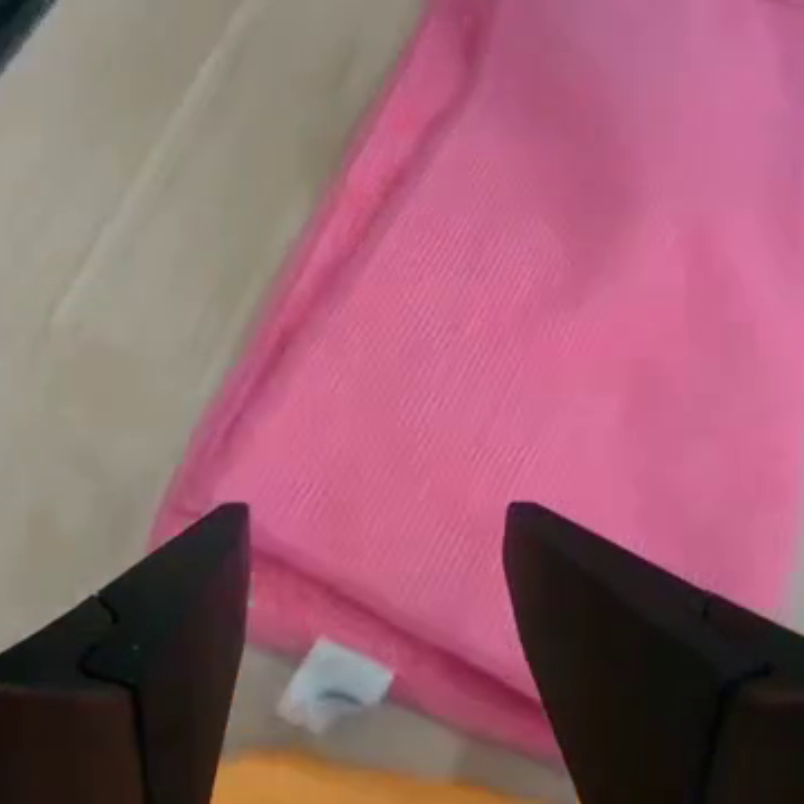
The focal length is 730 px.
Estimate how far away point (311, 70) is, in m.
0.25
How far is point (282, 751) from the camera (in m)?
0.16
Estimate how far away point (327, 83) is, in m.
0.24
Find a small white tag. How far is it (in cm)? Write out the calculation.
Pixel: (338, 684)
Opposite edges: (315, 731), (354, 653)
Span in the image = sqrt((354 - 315)**2 + (731 - 653)**2) = 87 px
Actual span ~ 2.0 cm
Depth = focal length * actual span / span in the image = 730 * 2.0 / 87 = 16.8 cm
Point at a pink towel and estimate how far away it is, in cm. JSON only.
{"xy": [541, 324], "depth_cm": 21.5}
